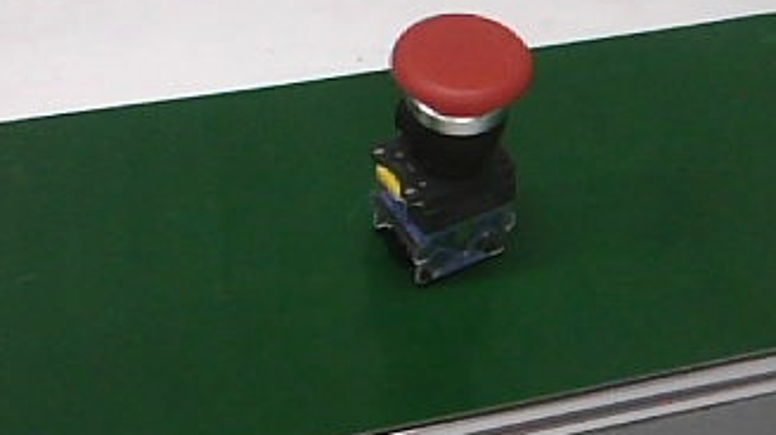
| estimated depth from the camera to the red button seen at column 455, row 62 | 30.8 centimeters |
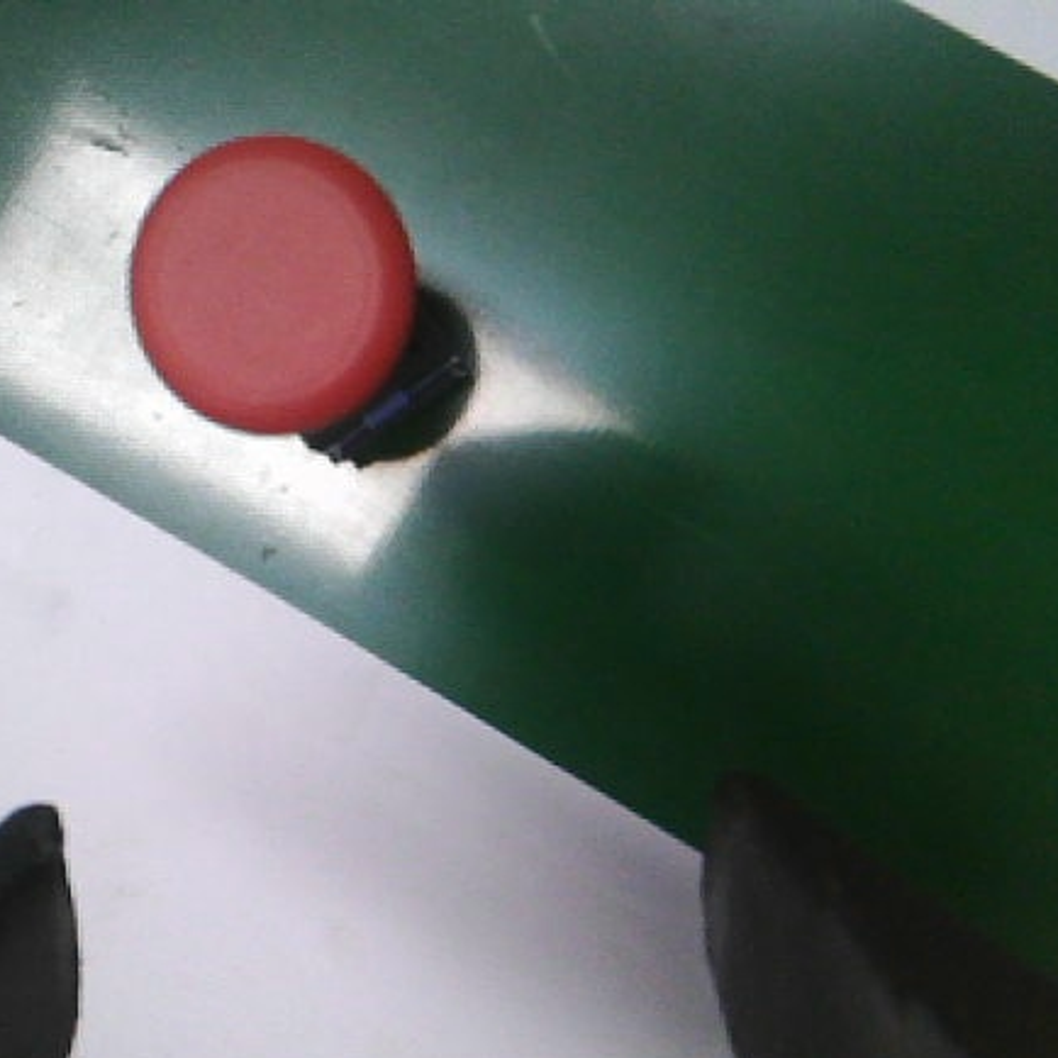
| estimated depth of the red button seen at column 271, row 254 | 10.6 centimeters |
